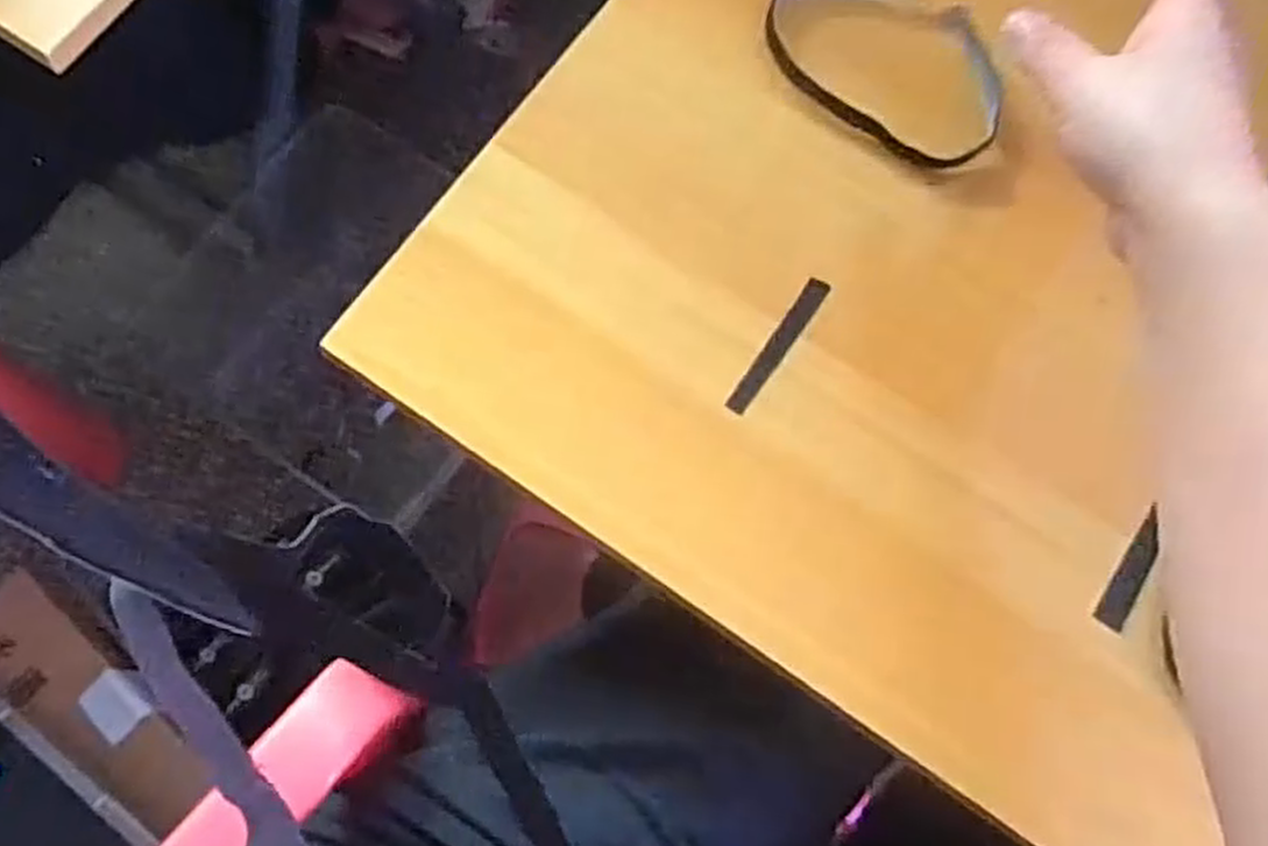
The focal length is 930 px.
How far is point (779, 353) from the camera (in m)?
0.382
